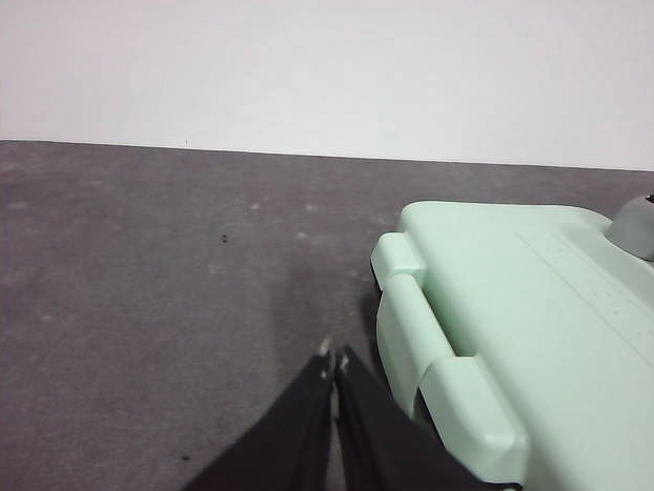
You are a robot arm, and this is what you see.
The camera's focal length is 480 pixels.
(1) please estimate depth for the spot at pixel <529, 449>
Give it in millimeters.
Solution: 178
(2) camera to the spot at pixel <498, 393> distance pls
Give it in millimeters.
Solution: 196
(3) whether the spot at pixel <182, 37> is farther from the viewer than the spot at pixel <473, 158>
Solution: No.
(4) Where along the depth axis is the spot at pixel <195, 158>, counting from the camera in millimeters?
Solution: 660
